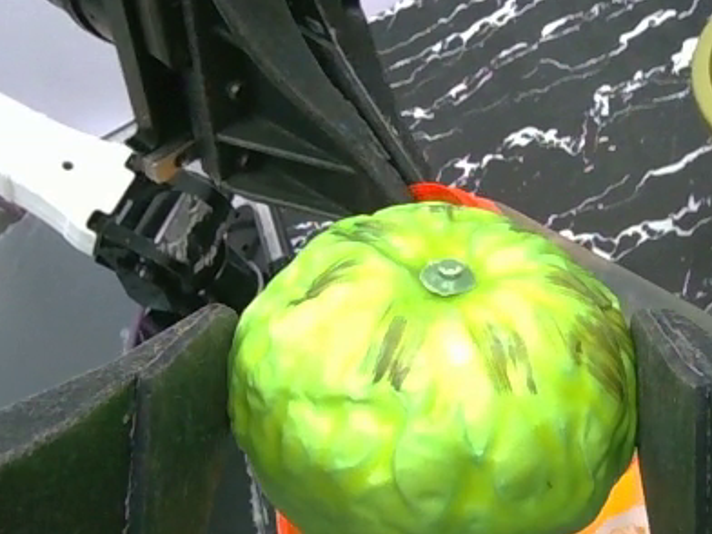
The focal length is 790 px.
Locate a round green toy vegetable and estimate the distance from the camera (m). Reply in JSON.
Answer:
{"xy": [438, 376], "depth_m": 0.118}

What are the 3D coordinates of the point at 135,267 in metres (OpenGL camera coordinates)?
(-0.136, 0.000, -0.526)

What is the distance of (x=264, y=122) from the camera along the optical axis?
26.5 centimetres

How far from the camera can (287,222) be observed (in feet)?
2.212

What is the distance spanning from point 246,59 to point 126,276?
1.047 feet

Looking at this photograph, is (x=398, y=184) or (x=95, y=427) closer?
(x=95, y=427)

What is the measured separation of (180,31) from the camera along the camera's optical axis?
0.773 feet

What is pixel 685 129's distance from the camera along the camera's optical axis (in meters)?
0.543

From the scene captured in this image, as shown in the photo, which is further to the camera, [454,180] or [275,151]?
[454,180]

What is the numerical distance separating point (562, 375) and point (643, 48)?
1.834 feet

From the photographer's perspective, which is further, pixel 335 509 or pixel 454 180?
pixel 454 180

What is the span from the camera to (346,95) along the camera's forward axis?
0.250 m

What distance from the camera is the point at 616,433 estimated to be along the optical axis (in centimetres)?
12.5

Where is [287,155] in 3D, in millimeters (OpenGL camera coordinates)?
(-21, 36, -260)

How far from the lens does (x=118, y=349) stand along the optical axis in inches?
26.77

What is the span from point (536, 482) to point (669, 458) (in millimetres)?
20

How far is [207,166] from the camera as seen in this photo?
279 millimetres
